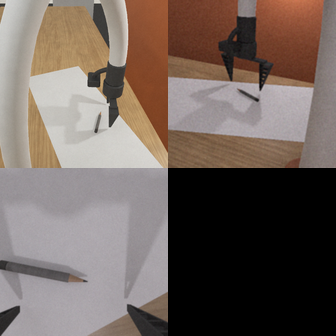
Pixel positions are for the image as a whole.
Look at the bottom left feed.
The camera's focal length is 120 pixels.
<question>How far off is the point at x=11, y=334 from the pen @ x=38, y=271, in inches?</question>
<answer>3in.</answer>
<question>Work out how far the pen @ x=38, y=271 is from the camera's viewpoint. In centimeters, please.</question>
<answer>12cm.</answer>
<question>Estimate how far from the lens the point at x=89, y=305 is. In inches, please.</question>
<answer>5in.</answer>
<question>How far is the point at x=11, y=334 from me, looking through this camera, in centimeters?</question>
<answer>13cm.</answer>
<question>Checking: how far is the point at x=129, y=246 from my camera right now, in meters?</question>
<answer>0.13m.</answer>
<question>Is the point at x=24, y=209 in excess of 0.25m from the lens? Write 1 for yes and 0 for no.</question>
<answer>0</answer>
